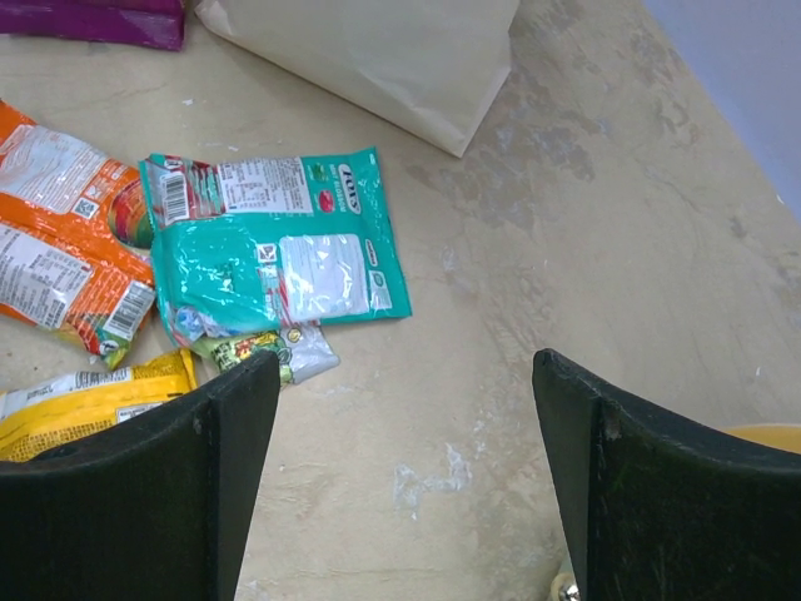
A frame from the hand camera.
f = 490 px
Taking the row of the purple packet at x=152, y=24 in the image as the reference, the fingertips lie below it.
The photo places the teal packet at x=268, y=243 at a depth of 33.1 cm.
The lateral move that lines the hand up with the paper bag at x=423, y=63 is 1.2 cm right.
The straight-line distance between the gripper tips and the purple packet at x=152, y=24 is 38.7 cm.
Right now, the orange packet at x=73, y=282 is 25.8 cm from the gripper tips.
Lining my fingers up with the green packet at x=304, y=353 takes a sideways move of 7.2 cm left.
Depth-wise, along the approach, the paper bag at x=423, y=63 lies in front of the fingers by 26.5 cm.
